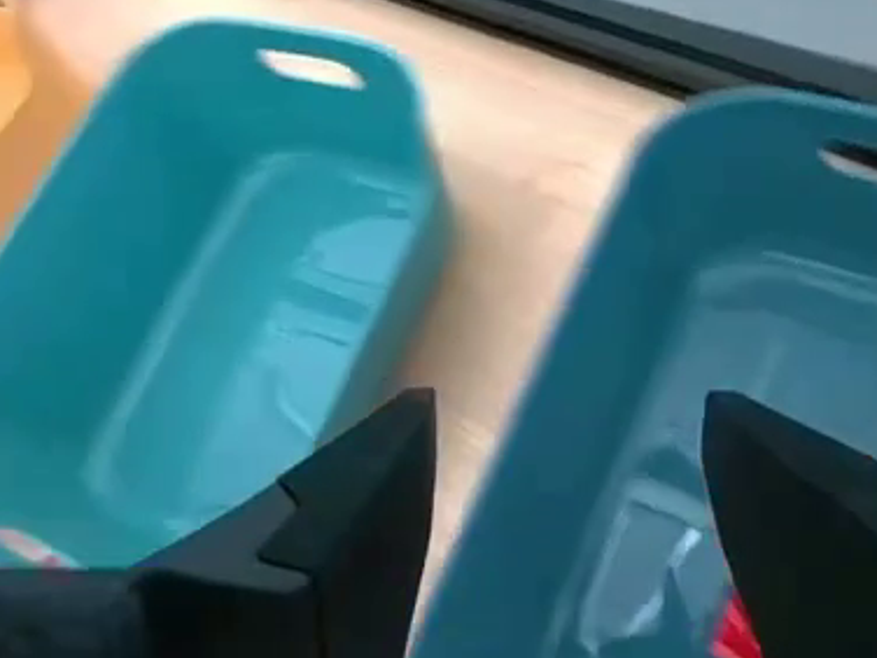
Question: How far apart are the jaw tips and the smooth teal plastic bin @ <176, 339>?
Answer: About 11 in straight-line.

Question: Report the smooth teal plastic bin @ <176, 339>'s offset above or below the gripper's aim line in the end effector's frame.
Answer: Move 3 in down.

